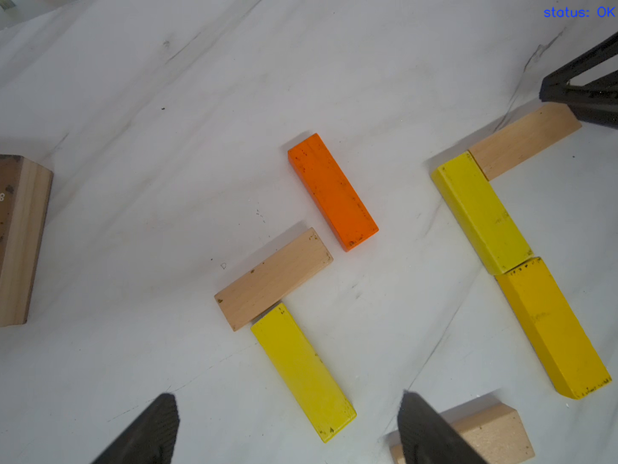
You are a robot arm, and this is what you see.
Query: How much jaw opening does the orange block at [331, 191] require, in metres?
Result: roughly 0.031 metres
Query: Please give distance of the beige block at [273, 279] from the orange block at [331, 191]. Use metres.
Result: About 0.077 metres apart.
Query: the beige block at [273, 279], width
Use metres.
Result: 0.028 metres or so.
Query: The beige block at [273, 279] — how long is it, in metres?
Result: Roughly 0.087 metres.
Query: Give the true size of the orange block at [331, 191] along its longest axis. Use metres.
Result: Looks like 0.089 metres.
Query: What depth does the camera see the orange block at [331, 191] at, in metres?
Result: The camera is 0.222 metres from the orange block at [331, 191].
